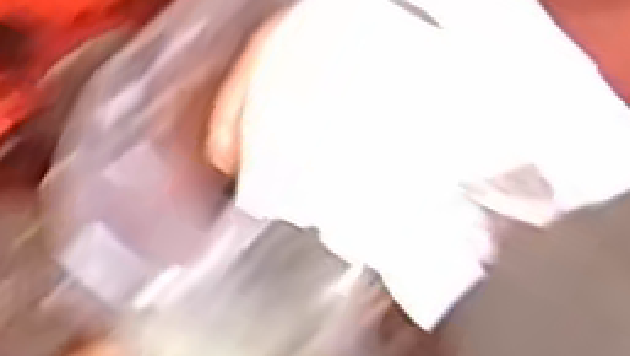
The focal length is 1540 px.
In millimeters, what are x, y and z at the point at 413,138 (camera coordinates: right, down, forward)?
(25, -10, 394)

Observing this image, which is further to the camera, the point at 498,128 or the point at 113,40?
the point at 113,40

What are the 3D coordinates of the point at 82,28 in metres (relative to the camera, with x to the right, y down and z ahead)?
(-0.114, -0.073, 0.767)

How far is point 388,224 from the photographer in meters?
0.376

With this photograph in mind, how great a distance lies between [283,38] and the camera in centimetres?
39.3

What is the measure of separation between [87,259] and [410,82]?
24.9 cm

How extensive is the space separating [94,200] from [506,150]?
28.8 centimetres

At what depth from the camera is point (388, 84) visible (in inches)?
15.49

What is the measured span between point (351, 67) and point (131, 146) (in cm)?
29.3

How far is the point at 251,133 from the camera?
1.267 ft

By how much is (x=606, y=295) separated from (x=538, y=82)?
963mm

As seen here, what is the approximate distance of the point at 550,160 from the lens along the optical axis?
394mm

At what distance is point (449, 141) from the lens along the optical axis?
0.396m

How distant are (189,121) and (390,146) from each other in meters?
0.302

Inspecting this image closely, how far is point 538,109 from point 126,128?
0.314 m

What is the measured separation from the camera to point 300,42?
39.2 cm

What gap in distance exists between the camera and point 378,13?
1.291 ft

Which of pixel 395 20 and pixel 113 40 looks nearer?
pixel 395 20

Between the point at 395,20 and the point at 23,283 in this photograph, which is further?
the point at 23,283

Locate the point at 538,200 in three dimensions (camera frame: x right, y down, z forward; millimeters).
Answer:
(58, 6, 398)

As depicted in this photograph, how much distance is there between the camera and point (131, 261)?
0.607 meters
